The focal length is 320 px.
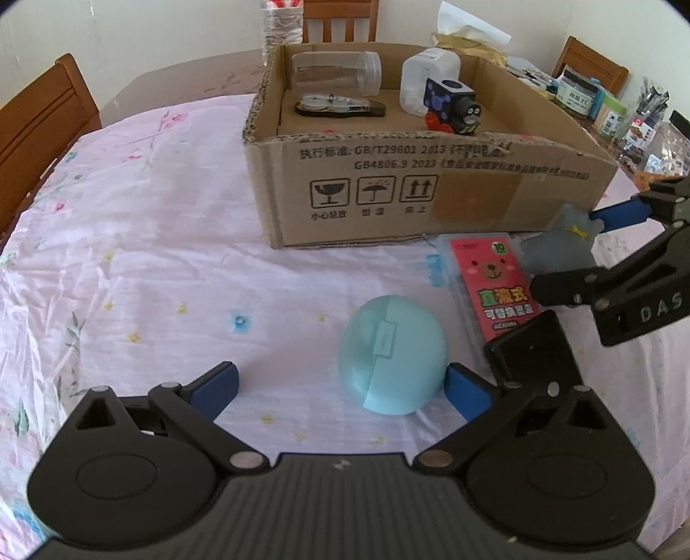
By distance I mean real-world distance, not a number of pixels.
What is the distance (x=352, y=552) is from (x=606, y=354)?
0.21 m

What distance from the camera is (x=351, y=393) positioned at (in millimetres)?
136

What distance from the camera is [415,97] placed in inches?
10.32

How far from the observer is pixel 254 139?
0.434 feet

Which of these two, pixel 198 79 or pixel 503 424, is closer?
pixel 503 424

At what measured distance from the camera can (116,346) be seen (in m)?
0.15

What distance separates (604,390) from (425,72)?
29.2cm

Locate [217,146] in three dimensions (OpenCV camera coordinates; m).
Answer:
(-0.114, -0.132, 0.259)

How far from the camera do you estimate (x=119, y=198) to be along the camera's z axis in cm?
21.9

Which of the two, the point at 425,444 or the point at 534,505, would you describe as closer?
the point at 534,505

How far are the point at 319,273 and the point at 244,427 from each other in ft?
0.31

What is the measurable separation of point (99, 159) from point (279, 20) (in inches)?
12.22

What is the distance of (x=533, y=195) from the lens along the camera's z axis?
173 millimetres

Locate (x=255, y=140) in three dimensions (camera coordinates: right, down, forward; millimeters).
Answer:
(-39, -68, 132)

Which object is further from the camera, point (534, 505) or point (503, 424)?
point (503, 424)

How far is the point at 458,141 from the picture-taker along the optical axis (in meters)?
0.14

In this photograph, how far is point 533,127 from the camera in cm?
24.2
